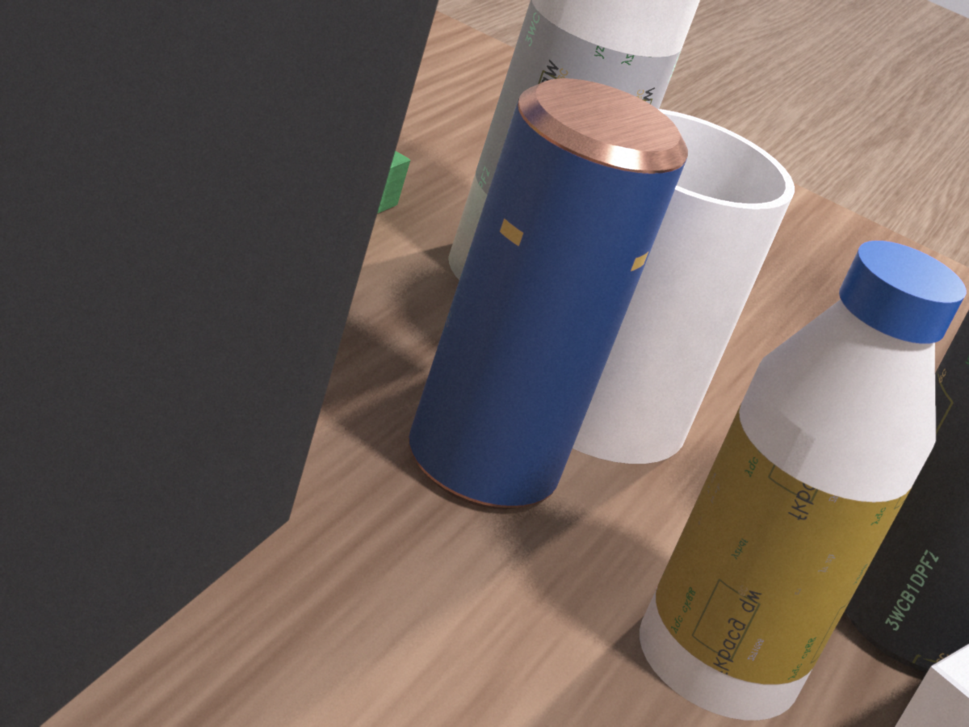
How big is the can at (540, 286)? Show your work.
True size ≈ 13.9 cm
Edges: (457, 498), (618, 89)
Apparent size = √((618 − 457)² + (498 − 89)²) = 440 px
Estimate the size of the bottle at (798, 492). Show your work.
True size ≈ 14.7 cm
Edges: (688, 700), (926, 254)
Apparent size = √((926 − 688)² + (700 − 254)²) = 506 px
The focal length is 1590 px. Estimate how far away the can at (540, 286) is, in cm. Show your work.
Depth = focal length × true size / apparent size = 1590 × 13.9 / 440 = 50.2 cm
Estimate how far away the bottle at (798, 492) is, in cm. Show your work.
Depth = focal length × true size / apparent size = 1590 × 14.7 / 506 = 46.2 cm
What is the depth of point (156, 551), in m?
0.29
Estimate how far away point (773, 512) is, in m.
0.43
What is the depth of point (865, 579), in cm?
51.2
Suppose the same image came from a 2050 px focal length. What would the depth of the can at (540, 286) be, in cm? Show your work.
Depth = focal length × true size / apparent size = 2050 × 13.9 / 440 = 64.8 cm
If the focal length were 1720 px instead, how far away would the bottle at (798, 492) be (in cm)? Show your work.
Depth = focal length × true size / apparent size = 1720 × 14.7 / 506 = 50.0 cm
